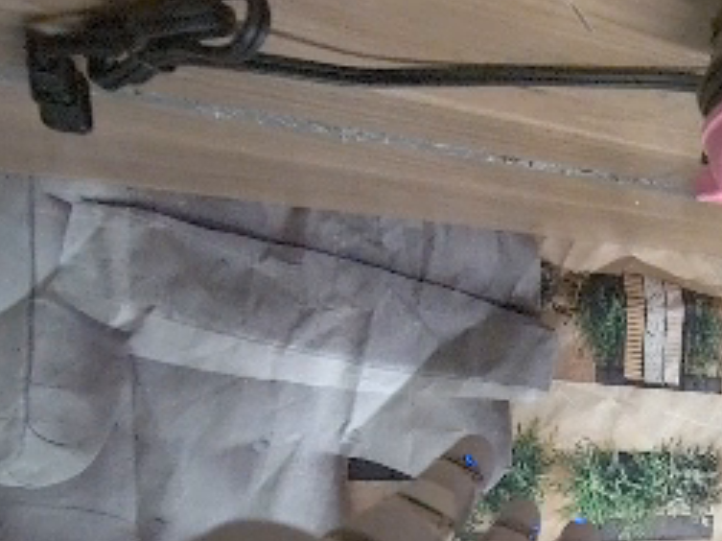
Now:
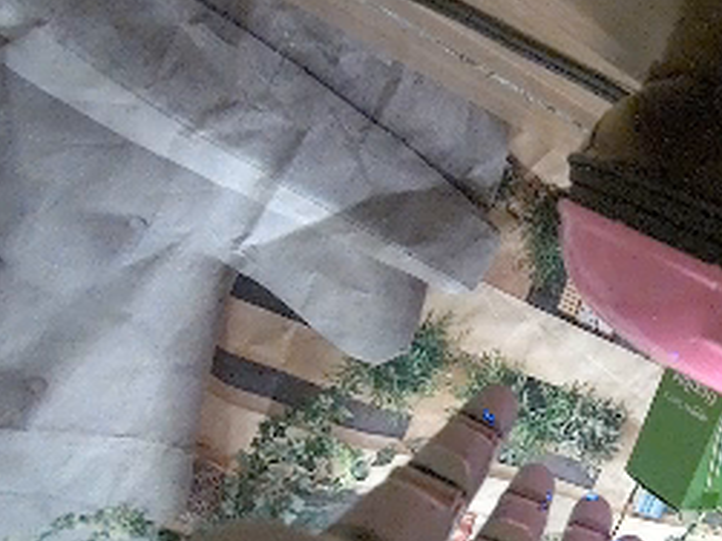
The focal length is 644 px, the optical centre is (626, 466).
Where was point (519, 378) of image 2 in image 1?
[612, 456]
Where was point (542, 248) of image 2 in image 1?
[595, 329]
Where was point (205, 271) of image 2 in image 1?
[323, 468]
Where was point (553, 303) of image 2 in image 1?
[620, 374]
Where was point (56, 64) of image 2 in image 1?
[169, 337]
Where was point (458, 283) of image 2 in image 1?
[534, 389]
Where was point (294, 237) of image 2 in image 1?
[387, 407]
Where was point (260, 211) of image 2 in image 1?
[353, 396]
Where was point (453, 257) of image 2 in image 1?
[522, 368]
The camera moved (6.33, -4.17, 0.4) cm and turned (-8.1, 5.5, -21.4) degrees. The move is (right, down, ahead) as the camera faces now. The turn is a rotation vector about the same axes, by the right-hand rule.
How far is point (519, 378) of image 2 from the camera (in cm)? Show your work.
In image 1: (612, 456)
Lens distortion: small
With the camera's turn undone = (612, 456) rotated by (8.1, -5.5, 21.4) degrees = (572, 350)
Shift in x = 572 - 519 = 53 px
Pixels from centre = 572 - 626 = -54 px
Depth = (focal length × move right - pixels from centre × move ahead) / shift = (644 × 6.33 - (-54) × 0.4) / 53 = (4076.52 - (-21.6)) / 53 = 4098.12 / 53 = 77.3 cm
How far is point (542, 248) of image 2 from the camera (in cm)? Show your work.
In image 1: (595, 329)
Lens distortion: small, but non-square pixels can throw off triangulation
Depth ≈ 72.3 cm
